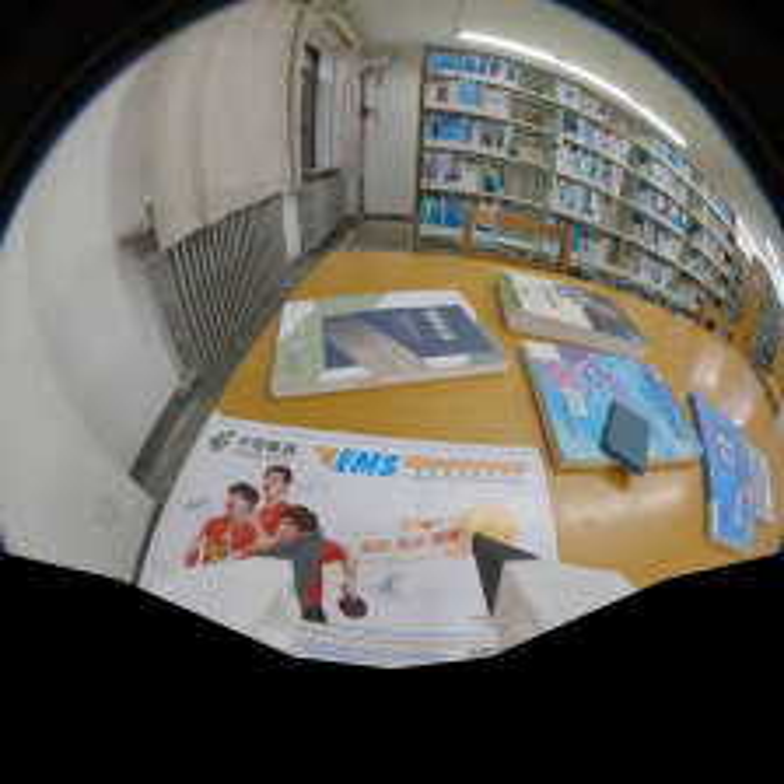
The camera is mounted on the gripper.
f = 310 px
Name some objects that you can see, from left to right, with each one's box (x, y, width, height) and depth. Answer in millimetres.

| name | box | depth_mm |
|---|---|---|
| metal radiator | [147, 196, 140, 178] | 1148 |
| book | [273, 290, 235, 109] | 350 |
| metal radiator | [298, 175, 48, 73] | 2619 |
| wooden chair | [462, 206, 112, 70] | 792 |
| book | [497, 270, 151, 90] | 402 |
| book | [522, 340, 182, 129] | 298 |

